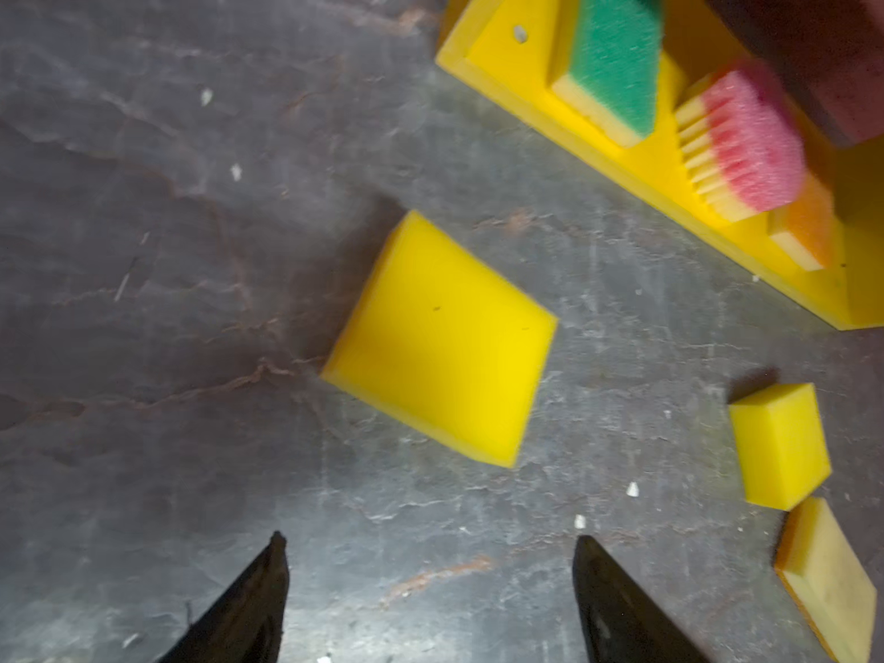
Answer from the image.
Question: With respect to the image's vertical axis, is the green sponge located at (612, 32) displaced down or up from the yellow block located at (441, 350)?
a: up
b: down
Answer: a

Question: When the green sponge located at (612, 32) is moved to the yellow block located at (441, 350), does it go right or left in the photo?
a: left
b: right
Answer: a

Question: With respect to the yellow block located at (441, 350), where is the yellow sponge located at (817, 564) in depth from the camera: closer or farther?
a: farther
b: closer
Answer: a

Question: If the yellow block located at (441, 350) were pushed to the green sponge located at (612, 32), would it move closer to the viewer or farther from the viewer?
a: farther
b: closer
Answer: a

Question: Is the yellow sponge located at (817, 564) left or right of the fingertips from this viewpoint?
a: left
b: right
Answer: b

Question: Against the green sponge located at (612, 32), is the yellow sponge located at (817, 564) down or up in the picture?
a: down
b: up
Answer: a

